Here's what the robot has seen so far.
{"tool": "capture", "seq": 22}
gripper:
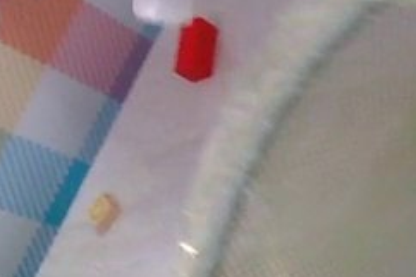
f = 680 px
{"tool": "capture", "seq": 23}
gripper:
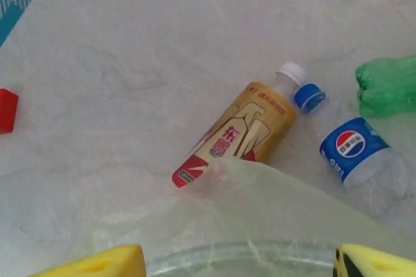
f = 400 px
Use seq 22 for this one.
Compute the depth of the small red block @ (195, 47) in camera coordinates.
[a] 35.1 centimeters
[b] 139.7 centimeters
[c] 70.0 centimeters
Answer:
c
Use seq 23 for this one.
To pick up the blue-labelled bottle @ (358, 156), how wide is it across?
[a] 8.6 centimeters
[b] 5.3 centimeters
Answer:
b
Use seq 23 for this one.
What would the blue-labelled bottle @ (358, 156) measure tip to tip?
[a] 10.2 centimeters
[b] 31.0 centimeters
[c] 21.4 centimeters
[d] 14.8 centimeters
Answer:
d
